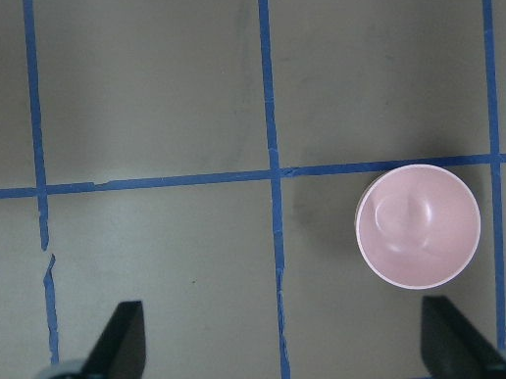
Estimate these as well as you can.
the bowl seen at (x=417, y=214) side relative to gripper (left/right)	Right.
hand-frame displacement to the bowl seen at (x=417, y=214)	16.4 cm right, 4.8 cm down, 31.4 cm forward.
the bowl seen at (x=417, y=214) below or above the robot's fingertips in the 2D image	Above.
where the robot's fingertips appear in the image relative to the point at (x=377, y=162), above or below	Below.
